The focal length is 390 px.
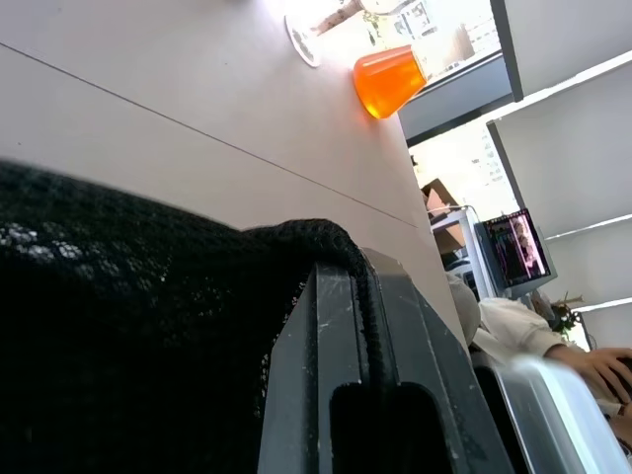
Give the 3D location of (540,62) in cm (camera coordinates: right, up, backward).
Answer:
(71.6, 56.8, -123.0)

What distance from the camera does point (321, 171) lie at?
0.39 m

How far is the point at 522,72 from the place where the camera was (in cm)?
126.8

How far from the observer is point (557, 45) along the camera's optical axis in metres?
1.17

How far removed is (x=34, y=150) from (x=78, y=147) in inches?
0.78

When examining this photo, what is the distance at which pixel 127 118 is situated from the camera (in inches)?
8.01

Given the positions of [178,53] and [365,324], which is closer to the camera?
[365,324]

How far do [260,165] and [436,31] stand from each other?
397mm

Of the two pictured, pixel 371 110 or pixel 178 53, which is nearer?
pixel 178 53

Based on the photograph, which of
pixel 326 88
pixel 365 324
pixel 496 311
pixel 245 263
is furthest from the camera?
pixel 496 311

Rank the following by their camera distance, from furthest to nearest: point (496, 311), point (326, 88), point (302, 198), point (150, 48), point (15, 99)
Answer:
point (496, 311) → point (326, 88) → point (302, 198) → point (150, 48) → point (15, 99)

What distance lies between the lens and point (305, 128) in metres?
0.39

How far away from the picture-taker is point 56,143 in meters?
0.17

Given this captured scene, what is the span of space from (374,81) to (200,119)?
391 mm

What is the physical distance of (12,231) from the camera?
8.2cm

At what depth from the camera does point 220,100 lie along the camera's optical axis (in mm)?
281

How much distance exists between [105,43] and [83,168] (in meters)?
0.08

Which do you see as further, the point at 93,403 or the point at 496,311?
the point at 496,311

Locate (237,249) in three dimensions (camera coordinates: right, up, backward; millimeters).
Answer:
(-17, -2, -84)

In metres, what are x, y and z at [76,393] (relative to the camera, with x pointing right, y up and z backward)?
(-0.055, -0.035, -0.088)

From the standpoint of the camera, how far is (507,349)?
0.96m

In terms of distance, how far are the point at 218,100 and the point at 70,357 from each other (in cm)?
22.8

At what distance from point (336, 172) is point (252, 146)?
0.14m
